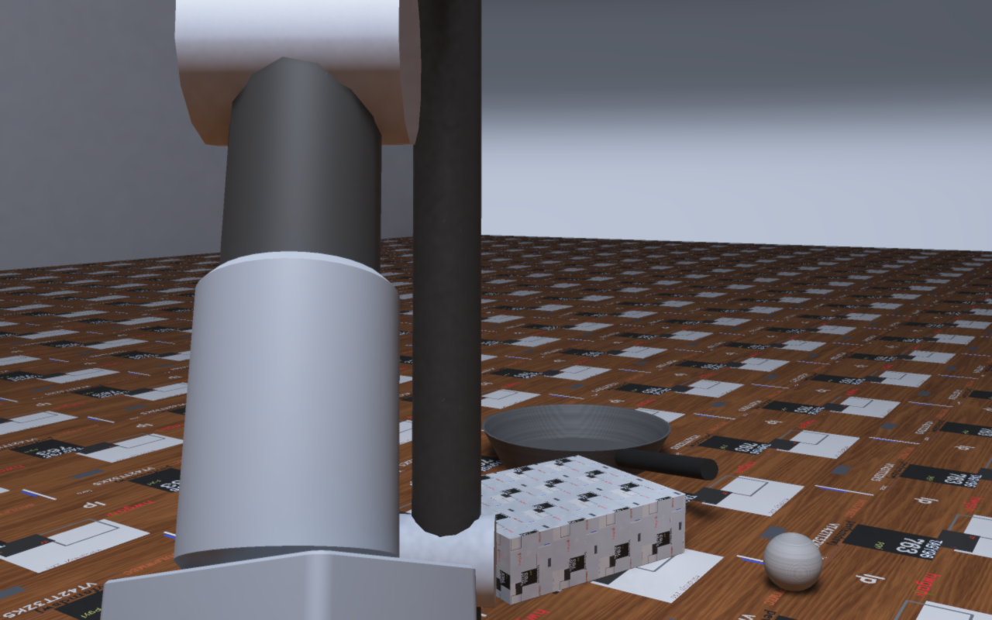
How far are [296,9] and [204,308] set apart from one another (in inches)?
3.11

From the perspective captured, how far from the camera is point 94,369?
1.88m

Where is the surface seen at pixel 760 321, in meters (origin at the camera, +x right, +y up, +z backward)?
(0.662, -0.028, -2.459)

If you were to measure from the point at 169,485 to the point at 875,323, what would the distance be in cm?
182.0

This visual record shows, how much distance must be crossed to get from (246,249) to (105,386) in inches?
64.18

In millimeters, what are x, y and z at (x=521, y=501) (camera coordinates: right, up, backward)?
(23, -178, -917)

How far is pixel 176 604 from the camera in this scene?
0.20 m

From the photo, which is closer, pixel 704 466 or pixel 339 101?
pixel 339 101

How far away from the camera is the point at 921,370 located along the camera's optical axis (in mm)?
1828

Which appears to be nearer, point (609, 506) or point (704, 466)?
point (609, 506)

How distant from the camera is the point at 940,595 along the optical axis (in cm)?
84.5

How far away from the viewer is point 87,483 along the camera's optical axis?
1174mm

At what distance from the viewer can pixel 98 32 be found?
4275 millimetres

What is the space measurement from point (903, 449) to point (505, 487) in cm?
63.0

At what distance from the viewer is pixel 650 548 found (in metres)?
0.92

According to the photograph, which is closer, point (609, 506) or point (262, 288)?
point (262, 288)

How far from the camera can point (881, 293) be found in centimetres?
303.0

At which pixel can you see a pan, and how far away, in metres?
(590, 435), 1.349 metres
